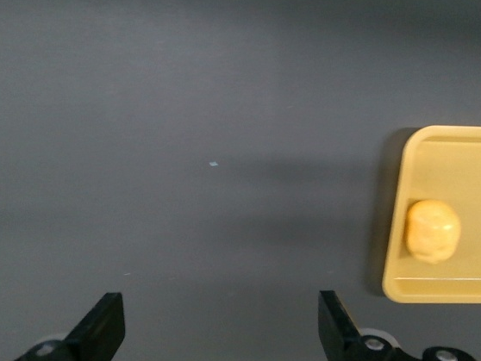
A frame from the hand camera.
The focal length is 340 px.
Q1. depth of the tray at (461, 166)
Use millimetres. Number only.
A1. 468

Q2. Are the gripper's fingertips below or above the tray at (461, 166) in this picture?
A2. below

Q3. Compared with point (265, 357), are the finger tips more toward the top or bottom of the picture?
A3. top

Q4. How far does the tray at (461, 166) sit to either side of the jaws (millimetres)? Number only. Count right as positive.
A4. 318

